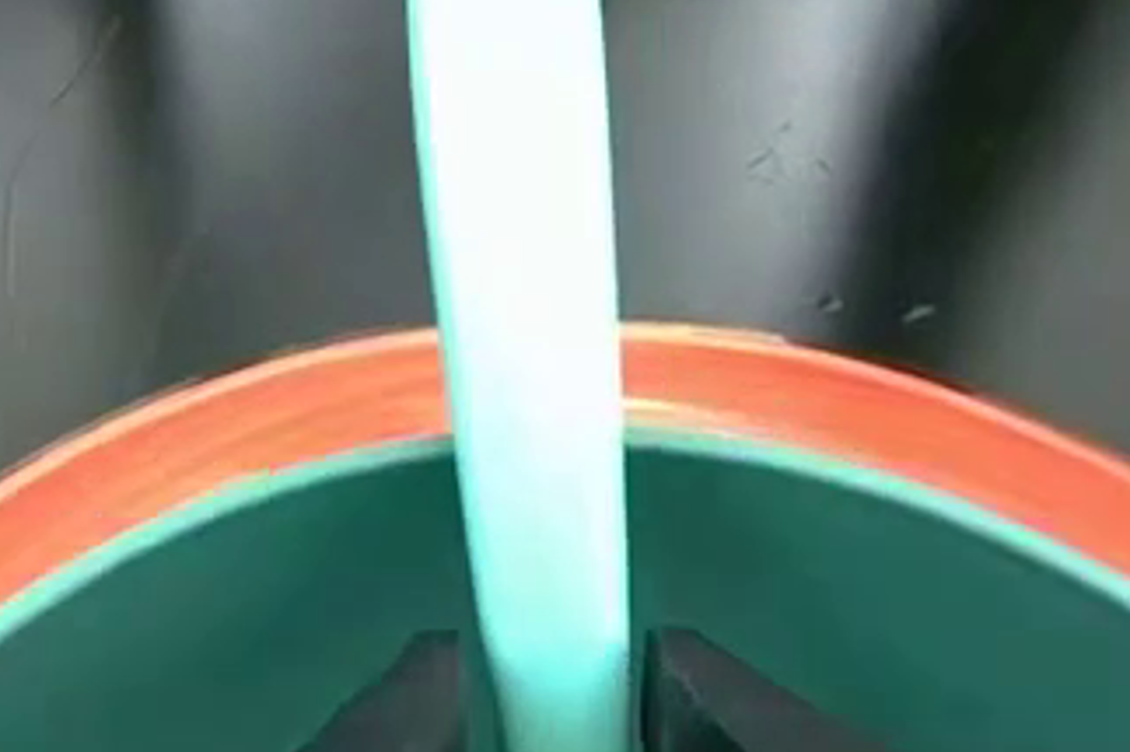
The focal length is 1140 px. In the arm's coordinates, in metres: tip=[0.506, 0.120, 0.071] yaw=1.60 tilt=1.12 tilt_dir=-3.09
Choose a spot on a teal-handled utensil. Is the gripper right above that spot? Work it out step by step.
Teal-handled utensil: at (519, 372)
Spot straight below the gripper: (551, 673)
Offset right in the image ≈ -0.004 m
Offset up in the image ≈ 0.008 m
Image right, in the arm's axes = (cos(yaw), sin(yaw)) = (cos(1.60), sin(1.60)) = (-0.029, 1.000)
Image up, in the arm's axes = (-sin(yaw), cos(yaw)) = (-1.000, -0.029)
Move = offset right × image right + offset up × image up = -0.004 × (-0.029, 1.000) + 0.008 × (-1.000, -0.029) = (-0.008, -0.004) m
Goal = tip + move = (0.506, 0.120) + (-0.008, -0.004) = (0.498, 0.116) m
Distance to move = √((-0.008)² + (-0.004)²) = 0.009 m
Lined up (within 0.02 m)? 0.009 < 0.02, so yes
